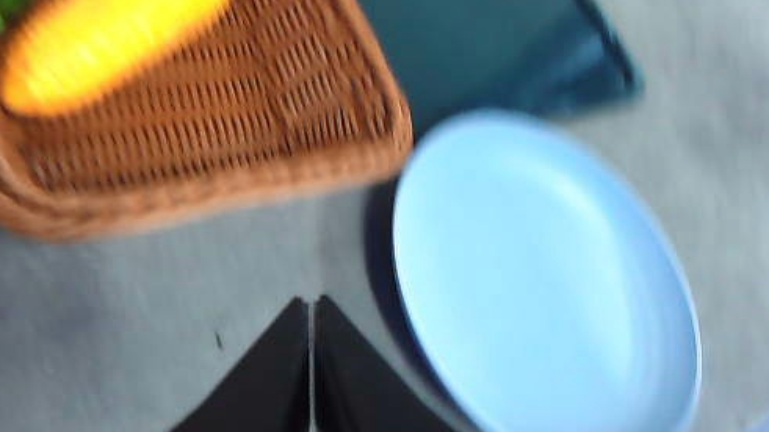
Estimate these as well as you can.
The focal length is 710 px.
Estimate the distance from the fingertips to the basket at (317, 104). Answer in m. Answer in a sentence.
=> From the end effector fingertips to the basket at (317, 104) it is 0.249 metres.
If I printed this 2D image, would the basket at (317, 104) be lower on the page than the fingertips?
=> No.
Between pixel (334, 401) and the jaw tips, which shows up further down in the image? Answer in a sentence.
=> In the image, pixel (334, 401) appears further down.
